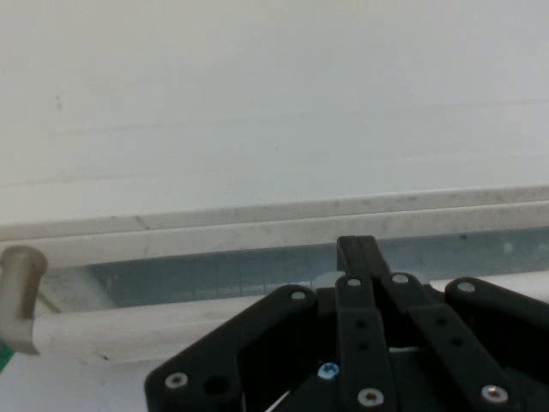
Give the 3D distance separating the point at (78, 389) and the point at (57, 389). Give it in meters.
That's roughly 0.019 m.
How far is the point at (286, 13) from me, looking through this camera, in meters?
About 0.347 m.
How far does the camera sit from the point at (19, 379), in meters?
That's 0.497 m.
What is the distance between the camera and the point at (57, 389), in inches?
About 19.5 in.
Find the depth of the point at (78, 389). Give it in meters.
That's 0.497 m.
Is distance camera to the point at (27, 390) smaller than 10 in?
no
